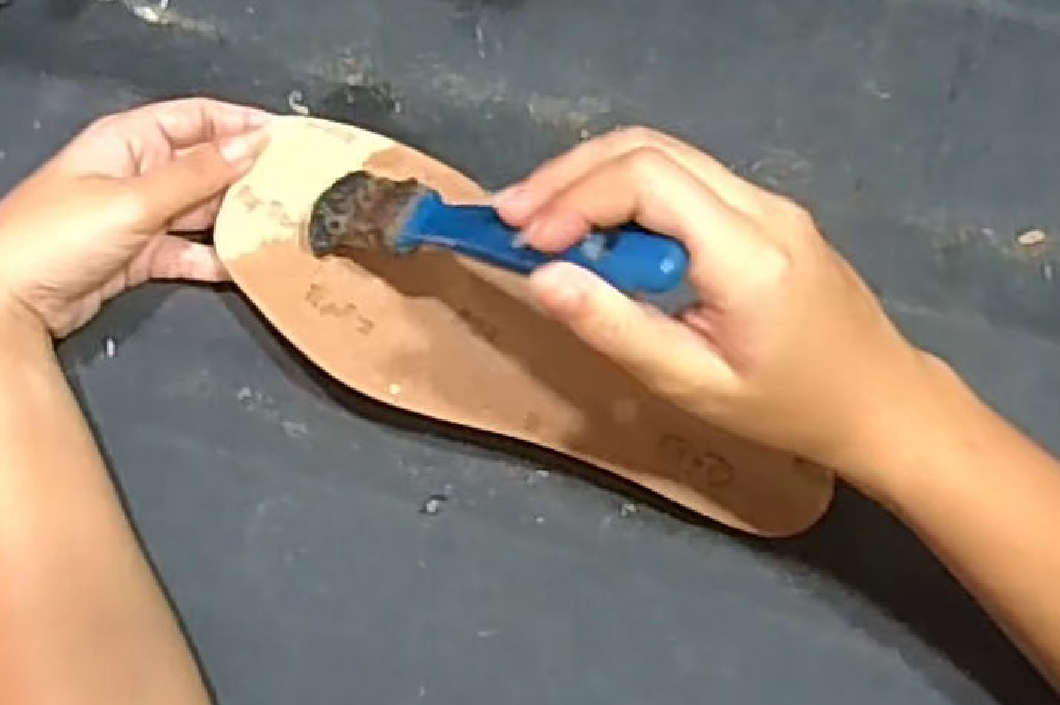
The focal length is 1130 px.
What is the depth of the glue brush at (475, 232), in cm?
34.5
